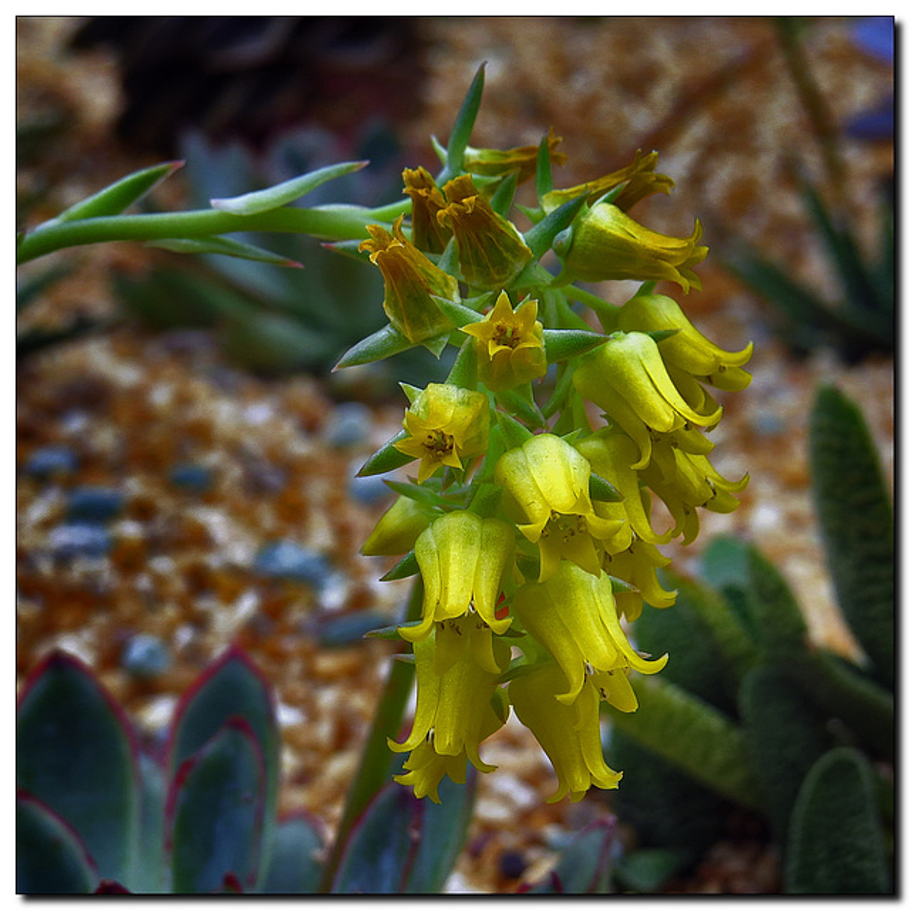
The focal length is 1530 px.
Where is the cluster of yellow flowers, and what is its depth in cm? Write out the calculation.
Location: (541, 452)
Endpoints: (552, 140), (558, 794)
Size in pixels = √((558 − 552)² + (794 − 140)²) = 654 px
Physical size ≈ 5.9 cm
Depth = focal length × physical size / size in pixels = 1530 × 5.9 / 654 = 13.8 cm
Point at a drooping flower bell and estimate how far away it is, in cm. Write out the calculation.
Location: (454, 698)
Endpoints: (430, 791), (475, 616)
Size in pixels = √((475 − 430)² + (791 − 616)²) = 181 px
Physical size ≈ 1.6 cm
Depth = focal length × physical size / size in pixels = 1530 × 1.6 / 181 = 13.5 cm
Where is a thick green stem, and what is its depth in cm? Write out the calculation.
Location: (204, 228)
Endpoints: (22, 239), (405, 211)
Size in pixels = √((405 − 22)² + (239 − 211)²) = 384 px
Physical size ≈ 4.0 cm
Depth = focal length × physical size / size in pixels = 1530 × 4.0 / 384 = 15.9 cm
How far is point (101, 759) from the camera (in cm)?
19.1
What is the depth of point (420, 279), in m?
0.136
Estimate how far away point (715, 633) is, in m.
0.218
